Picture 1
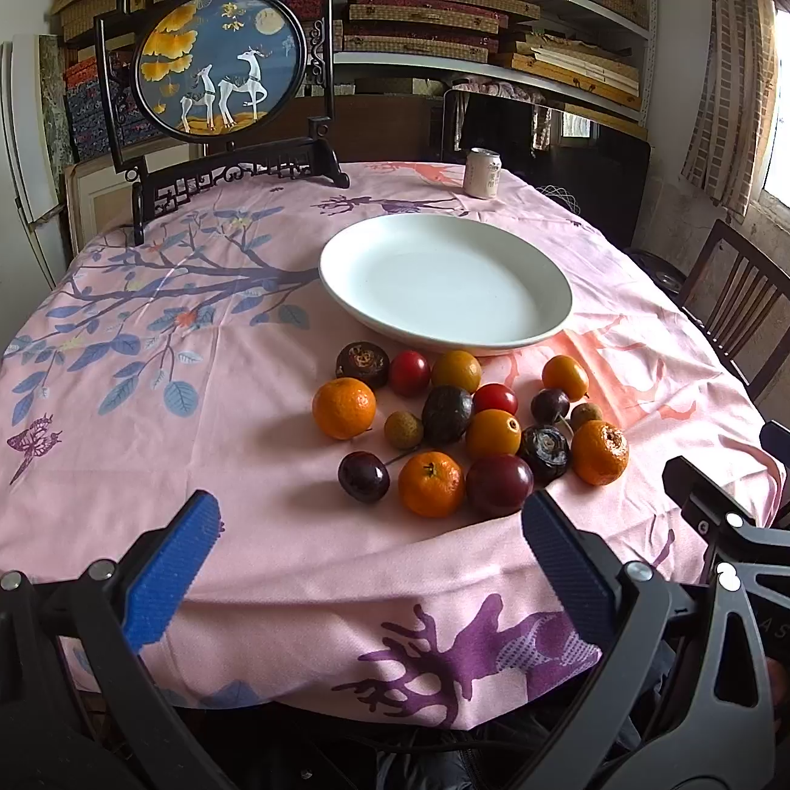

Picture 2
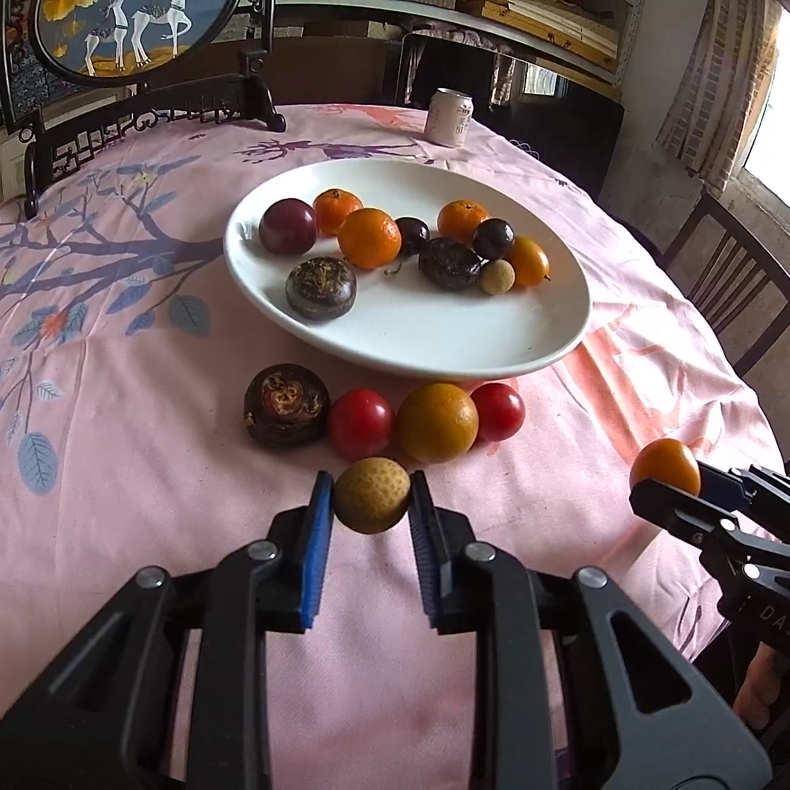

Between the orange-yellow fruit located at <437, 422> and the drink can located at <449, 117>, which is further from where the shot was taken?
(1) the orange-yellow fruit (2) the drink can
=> (2)
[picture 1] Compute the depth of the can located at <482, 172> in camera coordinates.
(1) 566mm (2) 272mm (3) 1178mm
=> (1)
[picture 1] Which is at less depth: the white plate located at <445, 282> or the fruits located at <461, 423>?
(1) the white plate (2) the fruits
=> (2)
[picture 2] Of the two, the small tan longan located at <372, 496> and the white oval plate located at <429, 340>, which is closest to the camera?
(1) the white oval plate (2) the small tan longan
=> (2)
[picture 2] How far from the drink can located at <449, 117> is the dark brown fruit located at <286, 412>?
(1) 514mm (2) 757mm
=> (1)
